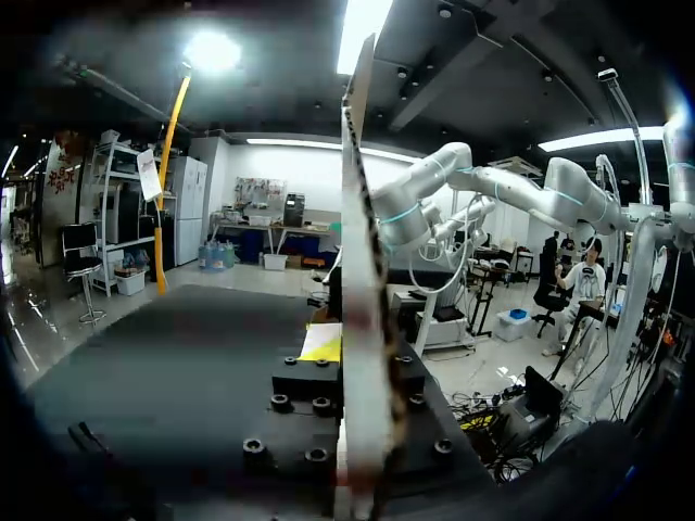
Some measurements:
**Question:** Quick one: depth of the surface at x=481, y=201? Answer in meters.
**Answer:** 1.28m

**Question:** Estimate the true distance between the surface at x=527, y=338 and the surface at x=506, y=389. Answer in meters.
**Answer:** 1.29m

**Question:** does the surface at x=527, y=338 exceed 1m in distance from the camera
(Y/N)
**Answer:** Y

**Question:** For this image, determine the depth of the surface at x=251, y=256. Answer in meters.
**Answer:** 4.24m

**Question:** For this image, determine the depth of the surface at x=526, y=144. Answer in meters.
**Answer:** 3.31m

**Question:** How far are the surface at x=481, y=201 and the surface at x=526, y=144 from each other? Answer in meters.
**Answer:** 4.00m

